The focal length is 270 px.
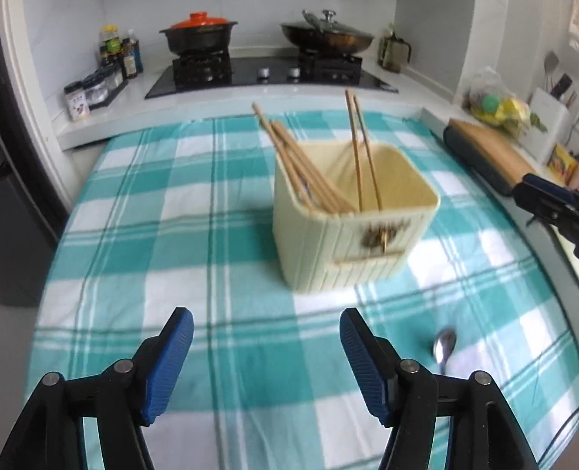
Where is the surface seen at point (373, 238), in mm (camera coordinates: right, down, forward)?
(79, 2, 244)

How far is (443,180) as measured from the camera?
0.496 meters

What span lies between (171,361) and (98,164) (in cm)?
55.9

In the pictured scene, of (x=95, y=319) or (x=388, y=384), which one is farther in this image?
(x=95, y=319)

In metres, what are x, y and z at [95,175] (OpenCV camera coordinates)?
(-0.390, -0.126, 0.432)

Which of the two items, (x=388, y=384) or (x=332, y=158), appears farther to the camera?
(x=332, y=158)

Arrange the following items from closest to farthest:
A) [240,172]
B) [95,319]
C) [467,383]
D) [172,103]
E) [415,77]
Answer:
[467,383] → [95,319] → [240,172] → [172,103] → [415,77]

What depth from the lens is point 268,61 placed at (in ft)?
2.720

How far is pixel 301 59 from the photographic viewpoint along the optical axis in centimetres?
82.0

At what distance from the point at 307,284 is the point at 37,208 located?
2.594ft

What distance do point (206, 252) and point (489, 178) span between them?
59.2 centimetres

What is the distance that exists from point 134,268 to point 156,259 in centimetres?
3.2

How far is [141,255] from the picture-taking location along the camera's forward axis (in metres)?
0.317

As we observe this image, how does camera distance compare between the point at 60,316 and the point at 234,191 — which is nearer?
the point at 60,316

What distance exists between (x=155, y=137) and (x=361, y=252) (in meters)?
0.510

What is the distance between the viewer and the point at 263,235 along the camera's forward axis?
14.06 inches

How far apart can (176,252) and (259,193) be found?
0.522 feet

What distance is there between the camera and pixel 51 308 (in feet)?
0.791

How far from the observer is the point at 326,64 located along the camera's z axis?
0.739m

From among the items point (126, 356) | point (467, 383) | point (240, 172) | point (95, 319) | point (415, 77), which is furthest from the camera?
point (415, 77)

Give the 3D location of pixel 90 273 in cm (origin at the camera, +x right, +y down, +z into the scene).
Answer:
(-26.6, 5.1, 28.6)

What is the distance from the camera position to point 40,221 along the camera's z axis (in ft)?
1.808

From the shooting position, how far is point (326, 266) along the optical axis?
264 millimetres
